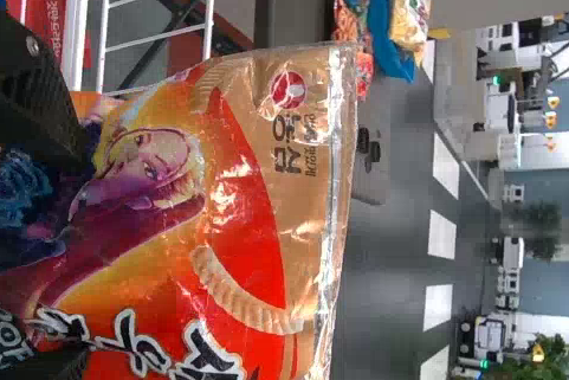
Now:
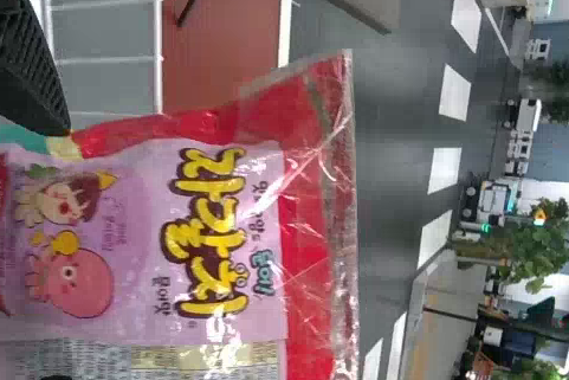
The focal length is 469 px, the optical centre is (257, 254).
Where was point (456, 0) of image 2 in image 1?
[435, 155]
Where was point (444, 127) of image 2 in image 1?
[433, 265]
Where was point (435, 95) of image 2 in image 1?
[423, 237]
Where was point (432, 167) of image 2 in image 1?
[425, 304]
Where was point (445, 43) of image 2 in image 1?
[428, 191]
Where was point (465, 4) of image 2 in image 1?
[443, 157]
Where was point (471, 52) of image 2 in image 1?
[453, 198]
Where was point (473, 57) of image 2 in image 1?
[456, 202]
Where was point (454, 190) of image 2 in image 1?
[449, 325]
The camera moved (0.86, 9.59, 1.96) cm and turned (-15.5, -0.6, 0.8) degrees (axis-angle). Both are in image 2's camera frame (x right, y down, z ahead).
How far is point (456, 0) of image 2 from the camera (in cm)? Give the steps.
Match in image 1: (435, 155)
Lens distortion: small
Corrected for the turn = (435, 155) rotated by (15.5, 0.6, -0.8) degrees = (457, 7)
Parallax in y = 7 − 0 = 7 px, too small to triangulate
Depth by eye ≈ 495.1 cm
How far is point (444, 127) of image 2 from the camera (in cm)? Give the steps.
Match in image 1: (433, 265)
Lens distortion: small
Corrected for the turn = (433, 265) rotated by (15.5, 0.6, -0.8) degrees = (444, 133)
Parallax in y = 133 − 127 = 6 px, too small to triangulate
Depth by eye ≈ 542.8 cm
